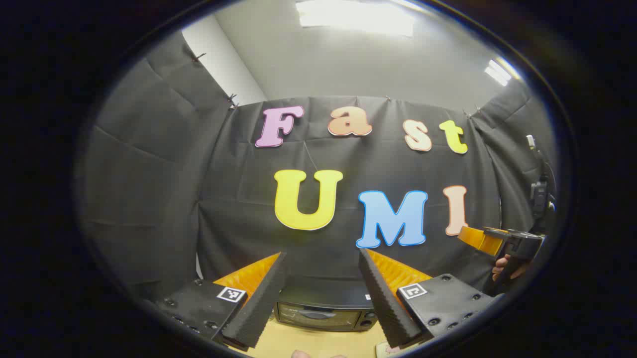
### What's the 3D distance point x=374, y=191 to point x=202, y=213?
(1) 213.4cm
(2) 99.7cm
(3) 46.6cm
2

### What's farther from the viewpoint: point x=252, y=77 or point x=202, y=213?
(1) point x=202, y=213
(2) point x=252, y=77
2

### Say the depth of point x=374, y=191.
(1) 140.1cm
(2) 72.4cm
(3) 524.7cm
(4) 271.1cm
2

### Can you tell me whether point x=257, y=67 or point x=362, y=234 is closer to the camera?
(1) point x=257, y=67
(2) point x=362, y=234
2

### Estimate the distance between the camera and point x=439, y=140.
(1) 36.3cm
(2) 340.1cm
(3) 76.5cm
(4) 161.3cm
3

